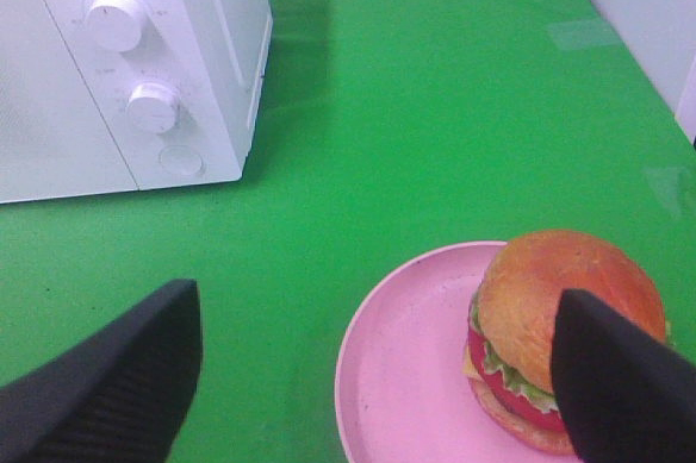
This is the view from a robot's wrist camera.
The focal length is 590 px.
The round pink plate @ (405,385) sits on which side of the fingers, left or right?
right

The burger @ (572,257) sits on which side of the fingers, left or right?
right

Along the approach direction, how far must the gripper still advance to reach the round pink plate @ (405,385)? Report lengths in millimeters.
218

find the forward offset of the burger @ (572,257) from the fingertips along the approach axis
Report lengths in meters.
0.188

